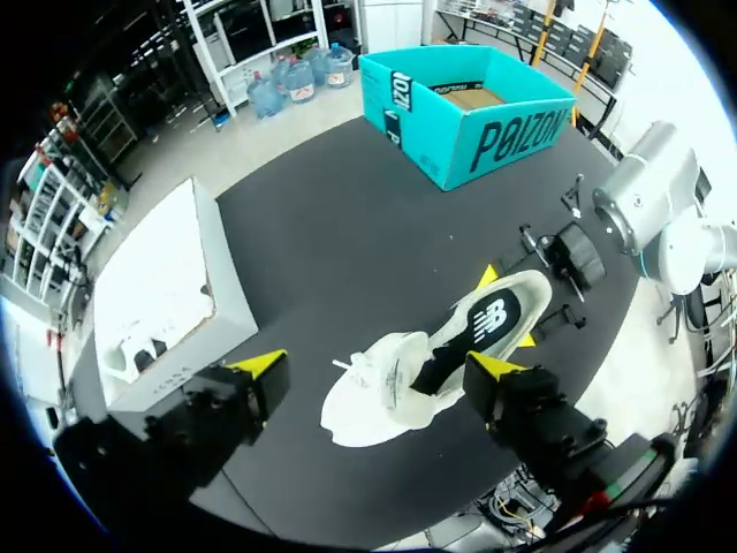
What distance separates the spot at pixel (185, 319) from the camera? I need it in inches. Estimated at 10.5 in.
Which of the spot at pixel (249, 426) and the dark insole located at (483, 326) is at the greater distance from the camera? The dark insole located at (483, 326), I'd say.
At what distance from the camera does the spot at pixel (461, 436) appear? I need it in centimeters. Its depth is about 24.7 cm.
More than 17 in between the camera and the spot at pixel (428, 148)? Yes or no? no
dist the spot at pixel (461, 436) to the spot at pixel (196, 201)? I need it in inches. Best guess: 20.4 in.
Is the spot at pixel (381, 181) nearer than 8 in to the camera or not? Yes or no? no
